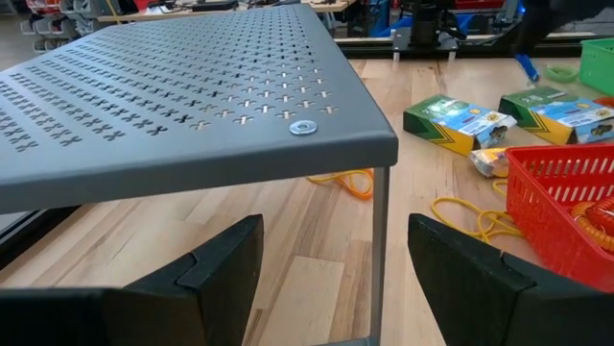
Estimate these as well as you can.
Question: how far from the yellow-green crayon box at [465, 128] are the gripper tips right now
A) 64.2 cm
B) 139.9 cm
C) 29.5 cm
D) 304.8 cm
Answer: C

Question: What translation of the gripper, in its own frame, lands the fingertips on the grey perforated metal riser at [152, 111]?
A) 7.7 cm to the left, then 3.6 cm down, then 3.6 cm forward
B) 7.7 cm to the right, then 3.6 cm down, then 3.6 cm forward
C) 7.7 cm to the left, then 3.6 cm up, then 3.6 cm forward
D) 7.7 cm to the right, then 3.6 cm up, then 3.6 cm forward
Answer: C

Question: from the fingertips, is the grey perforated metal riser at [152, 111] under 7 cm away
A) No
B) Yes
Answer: A

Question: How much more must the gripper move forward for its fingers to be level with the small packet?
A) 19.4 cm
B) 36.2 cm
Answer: A

